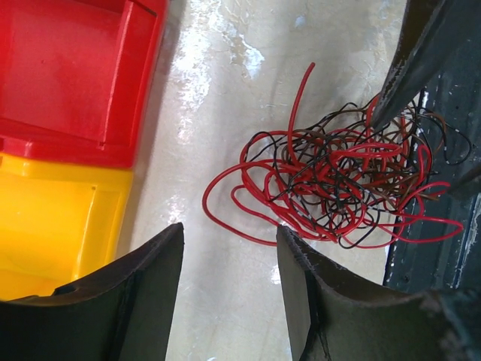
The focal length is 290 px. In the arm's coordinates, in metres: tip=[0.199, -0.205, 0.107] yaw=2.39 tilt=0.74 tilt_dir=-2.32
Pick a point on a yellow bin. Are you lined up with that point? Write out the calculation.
Yellow bin: pixel (62, 210)
Spot straight below the gripper: (234, 201)
Gap right in the picture ≈ -0.140 m
Gap up in the picture ≈ -0.009 m
Picture right, in the arm's axes = (cos(yaw), sin(yaw)) = (cos(2.39), sin(2.39)) = (-0.731, 0.683)
Picture up, in the arm's axes = (-sin(yaw), cos(yaw)) = (-0.683, -0.731)
Move = gap right × picture right + gap up × picture up = -0.140 × (-0.731, 0.683) + (-0.009) × (-0.683, -0.731) = (0.108, -0.089) m
Target = tip + move = (0.199, -0.205) + (0.108, -0.089) = (0.307, -0.294) m
Distance to move = √(0.108² + (-0.089)²) = 0.140 m
Lined up (within 0.02 m)? 0.140 ≥ 0.02, so no
